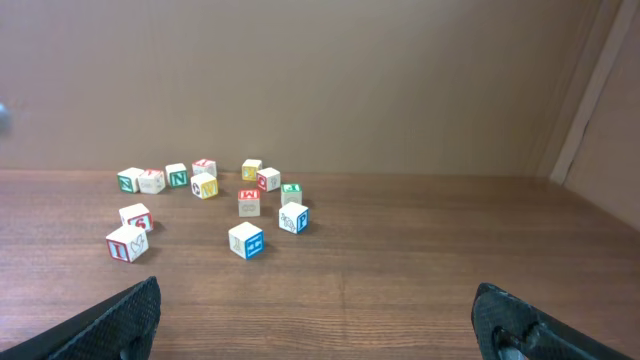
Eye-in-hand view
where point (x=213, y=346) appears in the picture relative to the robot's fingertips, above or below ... below
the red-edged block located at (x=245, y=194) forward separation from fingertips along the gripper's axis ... 35.8cm
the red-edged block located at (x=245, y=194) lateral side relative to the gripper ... left
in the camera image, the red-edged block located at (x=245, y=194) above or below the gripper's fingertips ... above
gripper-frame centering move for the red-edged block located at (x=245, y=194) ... left 10.9cm, then down 15.0cm
